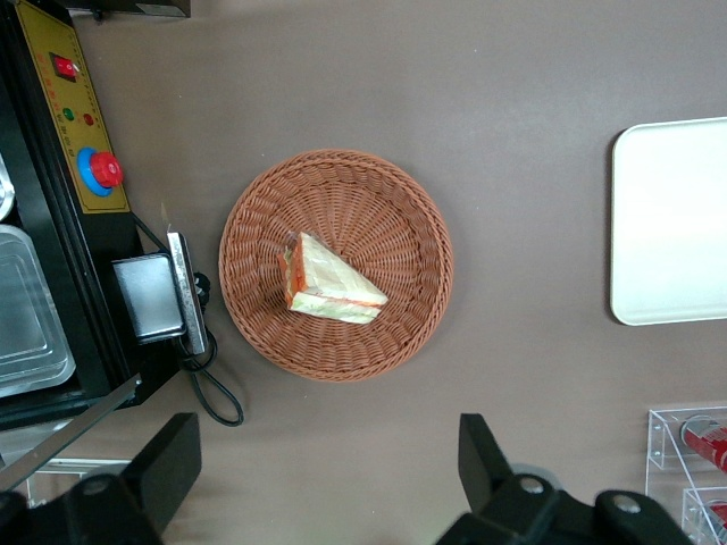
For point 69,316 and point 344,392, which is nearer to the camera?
point 69,316

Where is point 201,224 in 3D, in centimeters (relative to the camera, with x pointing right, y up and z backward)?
(-22.3, 7.4, -59.5)

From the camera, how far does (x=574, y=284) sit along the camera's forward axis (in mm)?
601

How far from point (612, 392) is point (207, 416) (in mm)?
591

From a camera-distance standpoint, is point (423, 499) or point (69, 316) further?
point (423, 499)

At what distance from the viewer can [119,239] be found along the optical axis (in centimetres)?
55.2

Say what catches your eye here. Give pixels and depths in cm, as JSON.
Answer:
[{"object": "tray", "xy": [669, 228], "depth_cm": 58.1}, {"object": "basket", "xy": [386, 193], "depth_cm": 55.9}, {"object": "sandwich", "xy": [328, 282], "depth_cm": 50.3}]

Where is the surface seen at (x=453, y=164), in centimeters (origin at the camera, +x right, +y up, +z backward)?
(11.4, 15.0, -57.5)

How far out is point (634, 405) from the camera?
2.074 feet

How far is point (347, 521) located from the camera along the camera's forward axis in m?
0.679

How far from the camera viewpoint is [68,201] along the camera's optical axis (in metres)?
0.471

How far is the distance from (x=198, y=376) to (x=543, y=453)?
520mm

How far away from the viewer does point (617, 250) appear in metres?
0.588

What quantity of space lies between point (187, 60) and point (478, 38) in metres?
0.369

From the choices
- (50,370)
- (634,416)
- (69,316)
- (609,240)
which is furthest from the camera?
(634,416)

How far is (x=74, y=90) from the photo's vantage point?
1.686 feet

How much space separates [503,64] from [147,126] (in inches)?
18.34

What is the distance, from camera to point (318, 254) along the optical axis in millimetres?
532
